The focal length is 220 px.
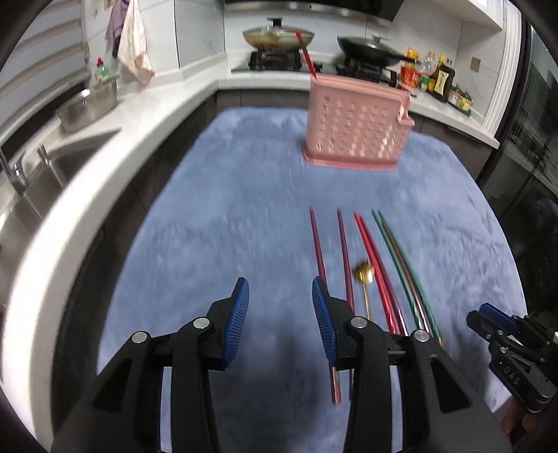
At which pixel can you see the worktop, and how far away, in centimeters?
(227,209), 28.8 centimeters

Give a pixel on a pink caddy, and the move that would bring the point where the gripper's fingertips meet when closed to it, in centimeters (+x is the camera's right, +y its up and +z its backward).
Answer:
[352,129], offset (11.5, 18.7, -16.8)

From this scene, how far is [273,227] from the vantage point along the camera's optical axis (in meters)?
0.27

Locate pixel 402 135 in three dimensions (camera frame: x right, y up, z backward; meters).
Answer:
(0.213, 0.157, -0.304)

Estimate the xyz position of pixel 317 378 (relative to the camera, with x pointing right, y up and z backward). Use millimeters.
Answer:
(36, -145, -165)

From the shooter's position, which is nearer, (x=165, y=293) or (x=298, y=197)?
(x=165, y=293)

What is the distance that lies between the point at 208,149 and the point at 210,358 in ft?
1.28

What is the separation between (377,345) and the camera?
0.06 m

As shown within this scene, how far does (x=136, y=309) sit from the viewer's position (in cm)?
19.4

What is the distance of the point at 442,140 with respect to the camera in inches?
26.61

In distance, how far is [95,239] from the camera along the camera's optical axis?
0.22m

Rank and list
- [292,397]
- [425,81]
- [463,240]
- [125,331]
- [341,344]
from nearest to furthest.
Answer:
[341,344], [292,397], [125,331], [463,240], [425,81]

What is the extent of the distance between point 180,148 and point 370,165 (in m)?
0.44

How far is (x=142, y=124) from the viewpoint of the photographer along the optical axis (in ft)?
1.15

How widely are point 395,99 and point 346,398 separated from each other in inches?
15.15

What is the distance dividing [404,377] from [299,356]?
14.5cm

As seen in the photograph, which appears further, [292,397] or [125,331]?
[125,331]

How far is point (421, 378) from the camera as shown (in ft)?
0.14

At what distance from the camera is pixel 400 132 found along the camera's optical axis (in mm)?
299
